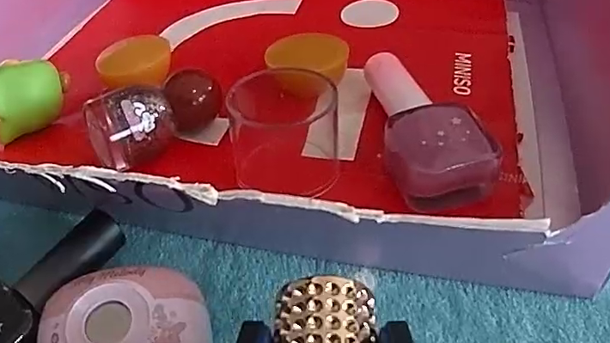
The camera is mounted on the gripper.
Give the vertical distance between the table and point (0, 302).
1.9 cm.
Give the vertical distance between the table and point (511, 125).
0.0 cm.
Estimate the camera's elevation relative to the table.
13.4 cm.
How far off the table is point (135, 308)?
2.3 cm.
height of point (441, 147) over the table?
2.1 cm.
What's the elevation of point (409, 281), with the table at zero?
0.0 cm.
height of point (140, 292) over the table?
2.3 cm.
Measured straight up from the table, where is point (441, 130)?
2.1 cm.
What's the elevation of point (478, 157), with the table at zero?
2.0 cm.
